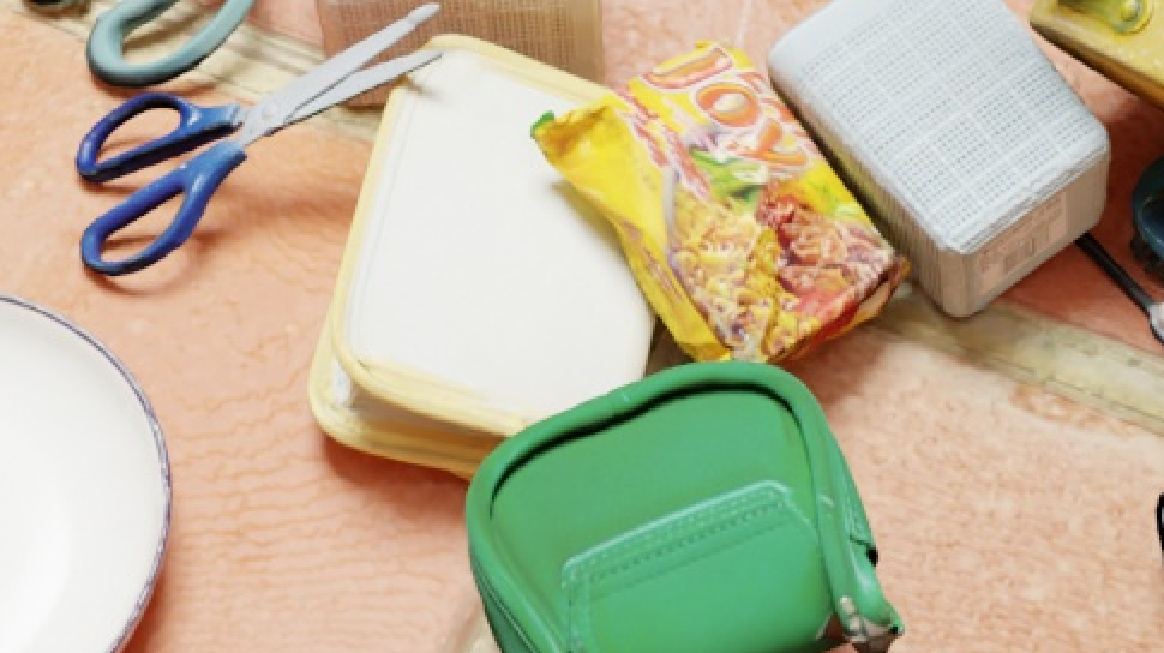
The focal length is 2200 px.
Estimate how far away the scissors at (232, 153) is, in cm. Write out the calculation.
Edges: (83, 264), (438, 4)
Physical size across the view ≈ 16.7 cm
Apparent size = √((438 − 83)² + (264 − 4)²) = 440 px
Depth = focal length × physical size / apparent size = 2200 × 16.7 / 440 = 83.5 cm
